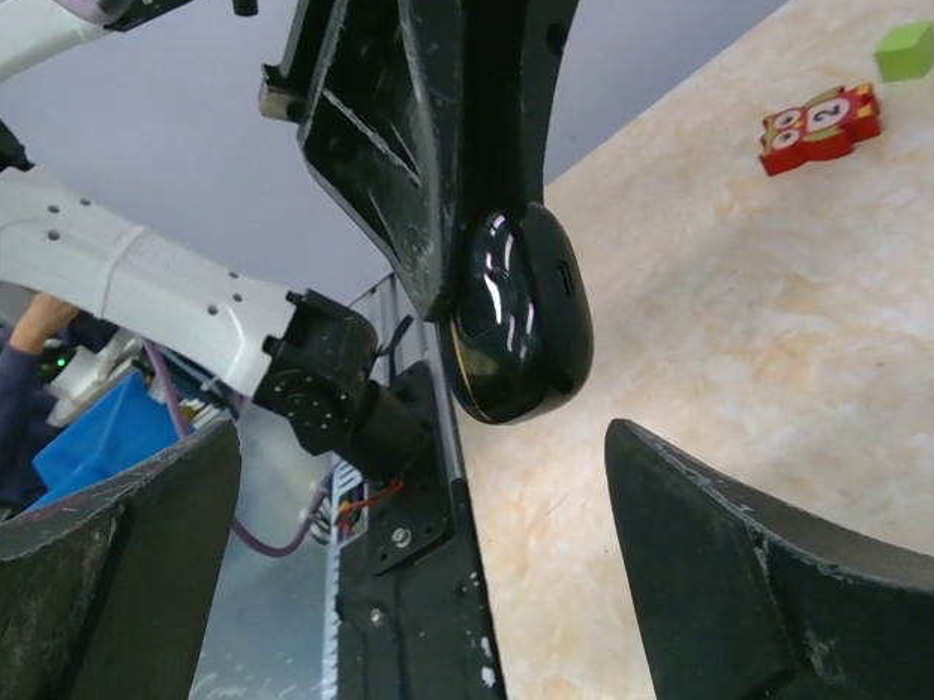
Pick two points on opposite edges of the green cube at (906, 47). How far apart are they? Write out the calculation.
True span ~ 3.6 cm
Edges: (901, 25), (914, 79)
Span in the image = sqrt((914 - 901)**2 + (79 - 25)**2) = 56 px
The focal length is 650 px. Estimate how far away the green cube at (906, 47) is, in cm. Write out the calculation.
Distance from the camera = focal length * true span / span in the image = 650 * 3.6 / 56 = 41.8 cm
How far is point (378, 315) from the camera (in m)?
0.73
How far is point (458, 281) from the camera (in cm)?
15.9
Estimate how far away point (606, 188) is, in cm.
59.1
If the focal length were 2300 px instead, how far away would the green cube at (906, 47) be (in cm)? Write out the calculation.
Distance from the camera = focal length * true span / span in the image = 2300 * 3.6 / 56 = 147.9 cm
